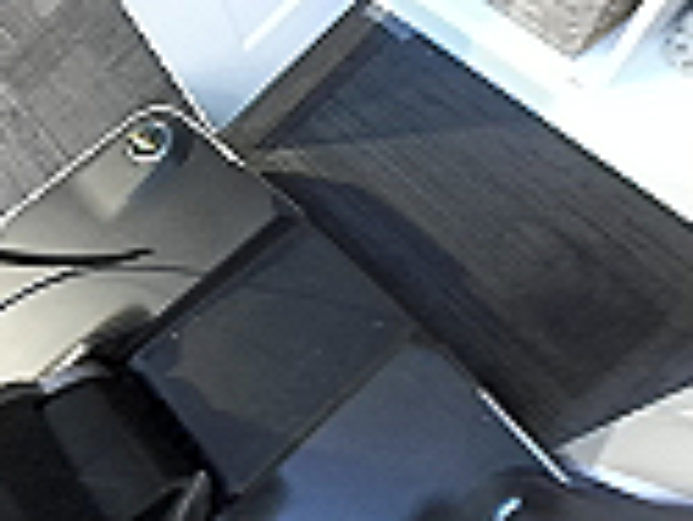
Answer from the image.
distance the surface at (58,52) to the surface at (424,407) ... 39.4 inches
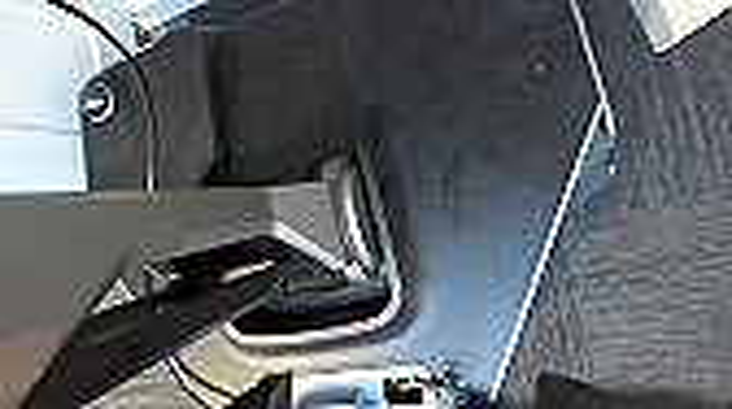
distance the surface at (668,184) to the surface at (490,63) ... 15.2 inches
